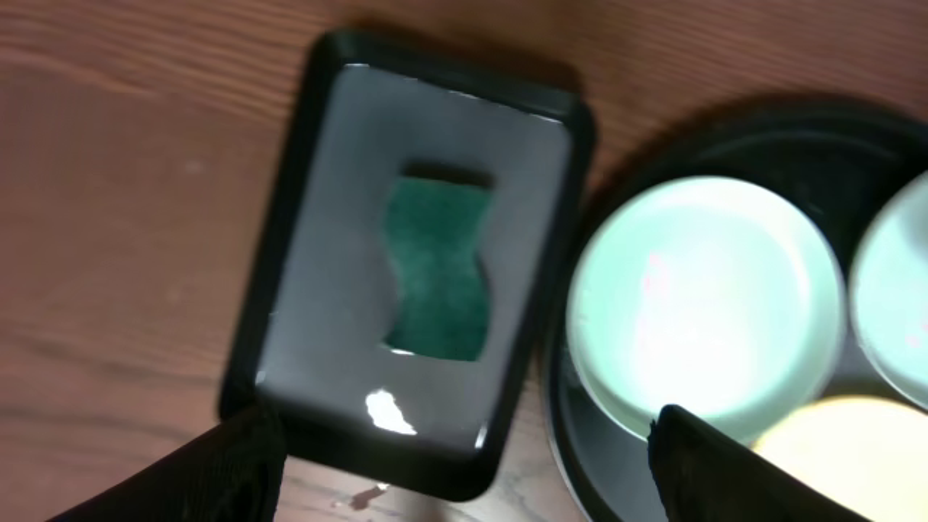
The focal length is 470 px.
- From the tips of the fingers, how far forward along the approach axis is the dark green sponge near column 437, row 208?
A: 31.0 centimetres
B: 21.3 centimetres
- B
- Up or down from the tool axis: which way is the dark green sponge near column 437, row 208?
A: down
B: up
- A
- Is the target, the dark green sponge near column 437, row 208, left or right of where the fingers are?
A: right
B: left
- B
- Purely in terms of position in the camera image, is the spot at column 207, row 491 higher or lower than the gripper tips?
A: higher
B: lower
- B
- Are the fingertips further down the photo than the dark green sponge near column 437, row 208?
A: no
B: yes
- B
